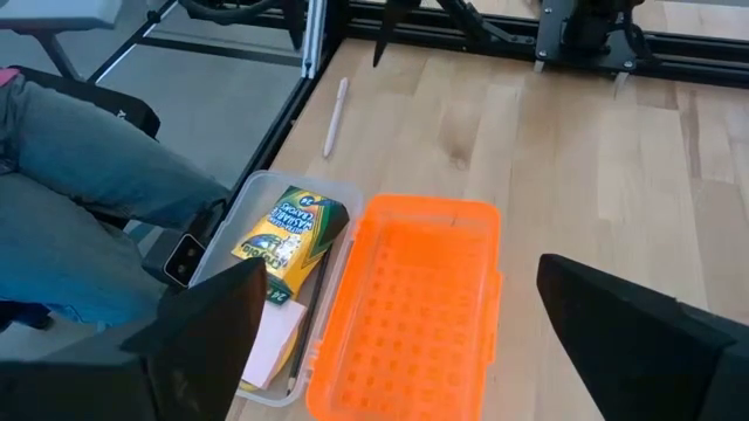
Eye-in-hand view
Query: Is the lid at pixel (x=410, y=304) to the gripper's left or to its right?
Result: Right.
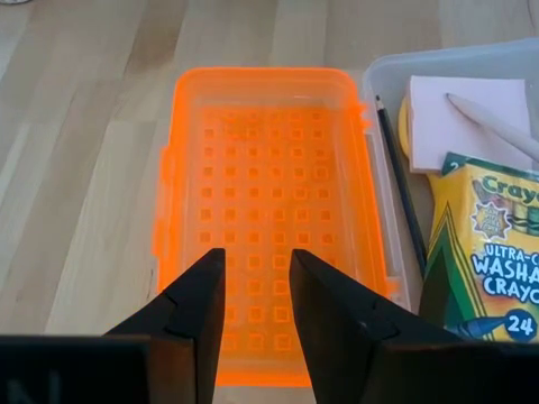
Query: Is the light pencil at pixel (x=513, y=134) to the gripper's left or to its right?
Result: Right.
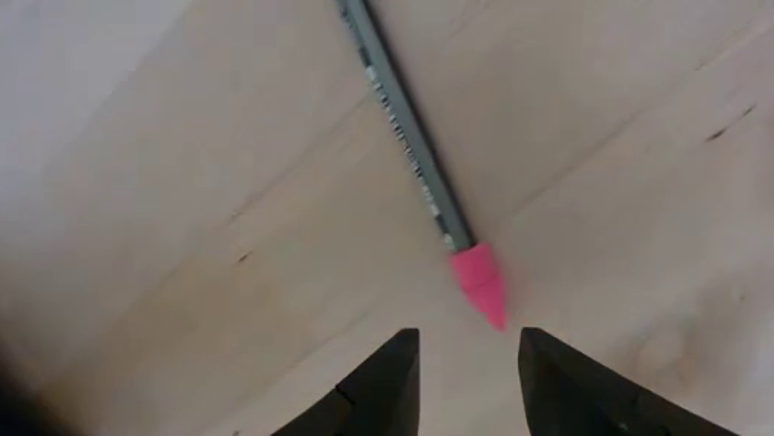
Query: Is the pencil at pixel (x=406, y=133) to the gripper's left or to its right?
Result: Left.
